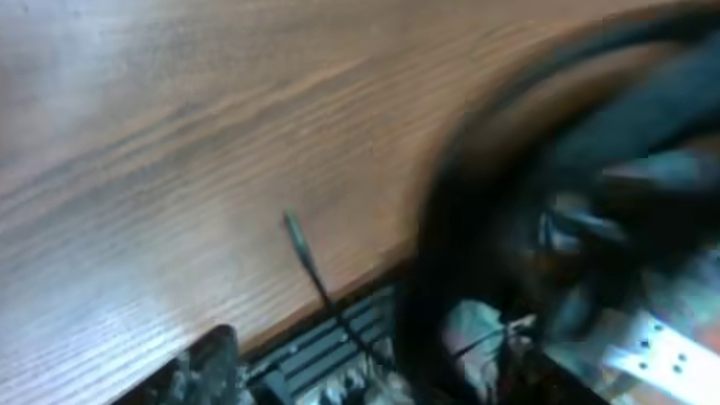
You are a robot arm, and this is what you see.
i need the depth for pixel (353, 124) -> About 40 cm.
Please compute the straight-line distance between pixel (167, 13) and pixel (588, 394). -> About 31 cm.
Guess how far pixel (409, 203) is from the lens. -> About 46 cm.
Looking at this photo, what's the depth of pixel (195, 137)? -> About 32 cm.
